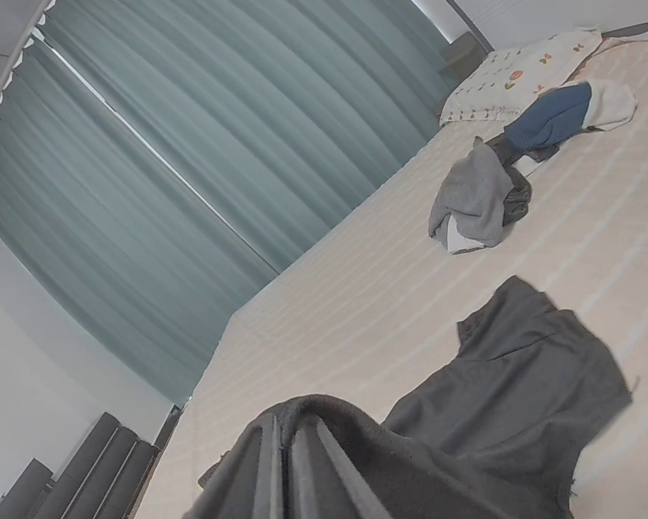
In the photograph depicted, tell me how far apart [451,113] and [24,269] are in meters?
3.231

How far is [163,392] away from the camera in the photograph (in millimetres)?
2275

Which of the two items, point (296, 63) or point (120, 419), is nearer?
point (296, 63)

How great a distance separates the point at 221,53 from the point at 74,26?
1.113m

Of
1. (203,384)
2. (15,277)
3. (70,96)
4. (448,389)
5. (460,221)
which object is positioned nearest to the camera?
(448,389)

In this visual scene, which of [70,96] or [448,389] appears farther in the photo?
[70,96]

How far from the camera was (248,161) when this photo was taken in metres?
1.626

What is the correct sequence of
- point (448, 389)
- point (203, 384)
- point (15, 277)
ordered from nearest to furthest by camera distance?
point (448, 389) → point (203, 384) → point (15, 277)

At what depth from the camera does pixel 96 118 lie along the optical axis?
145.8 cm

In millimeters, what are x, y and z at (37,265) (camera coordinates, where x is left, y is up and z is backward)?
(2343, -49, -1801)

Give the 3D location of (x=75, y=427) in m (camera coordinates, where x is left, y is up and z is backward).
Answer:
(1.837, -1.296, -1.617)

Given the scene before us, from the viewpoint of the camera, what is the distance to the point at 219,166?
5.331 feet

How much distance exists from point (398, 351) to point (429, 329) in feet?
0.216

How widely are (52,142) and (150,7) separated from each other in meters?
1.129

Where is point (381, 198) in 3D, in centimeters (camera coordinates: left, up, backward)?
(-24.8, 25.5, -126.9)

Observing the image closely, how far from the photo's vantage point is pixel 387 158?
164.8 cm

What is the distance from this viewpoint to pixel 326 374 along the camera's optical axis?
0.611m

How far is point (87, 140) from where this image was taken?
150.2 cm

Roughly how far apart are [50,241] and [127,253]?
756 mm

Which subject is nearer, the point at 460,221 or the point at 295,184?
the point at 460,221

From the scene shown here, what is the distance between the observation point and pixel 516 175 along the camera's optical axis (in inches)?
22.37

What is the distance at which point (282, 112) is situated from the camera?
1.540 m

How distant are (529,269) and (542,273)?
2.5 cm
